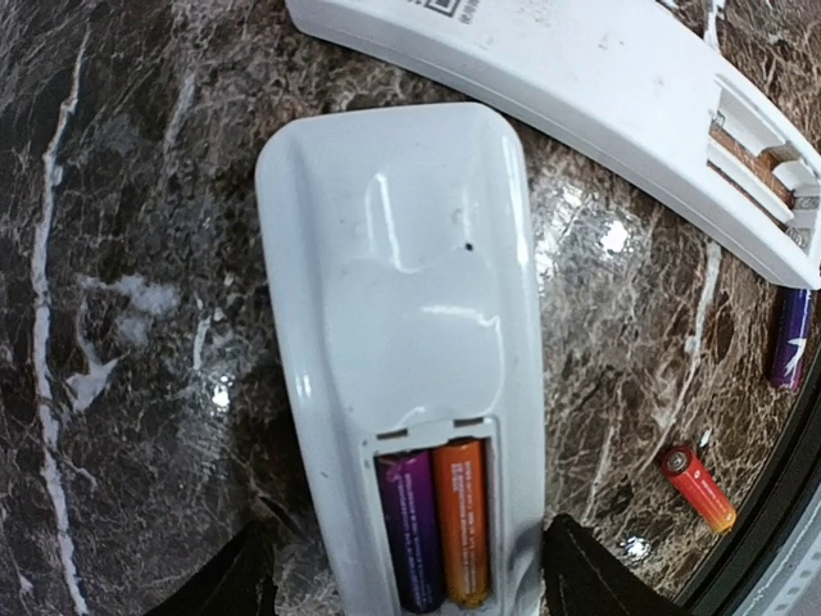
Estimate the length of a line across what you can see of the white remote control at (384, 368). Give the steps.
True size ≈ 4.4 cm
Edge pixels: (284, 379), (541, 353)
Size in the image = sqrt((541 - 284)^2 + (379 - 353)^2) = 258 px
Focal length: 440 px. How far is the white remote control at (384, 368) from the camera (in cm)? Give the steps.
Distance from the camera = focal length * true size / size in the image = 440 * 4.4 / 258 = 7.5 cm
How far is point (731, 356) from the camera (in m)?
0.103
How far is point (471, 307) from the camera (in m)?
0.070
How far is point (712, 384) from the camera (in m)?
0.103
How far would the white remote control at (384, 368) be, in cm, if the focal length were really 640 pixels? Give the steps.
Distance from the camera = focal length * true size / size in the image = 640 * 4.4 / 258 = 10.9 cm
